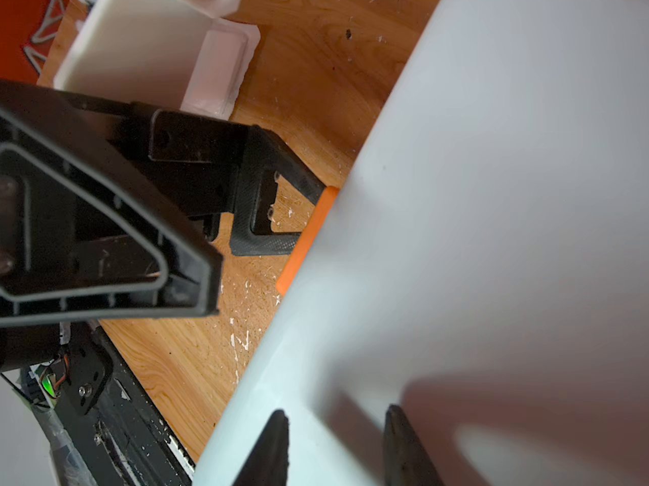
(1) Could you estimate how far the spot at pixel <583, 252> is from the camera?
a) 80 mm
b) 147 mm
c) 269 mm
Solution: a) 80 mm
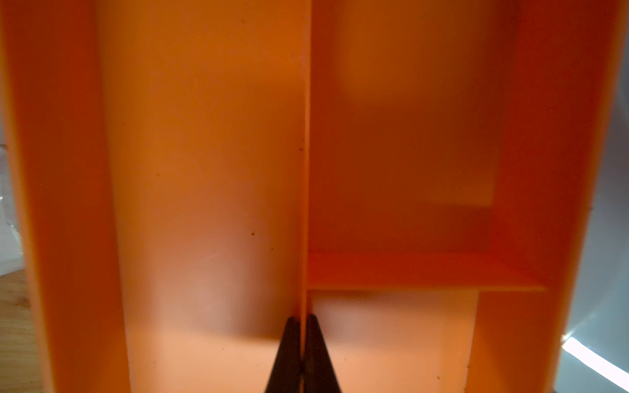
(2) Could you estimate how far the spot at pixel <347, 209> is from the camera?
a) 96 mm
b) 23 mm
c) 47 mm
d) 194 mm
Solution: a) 96 mm
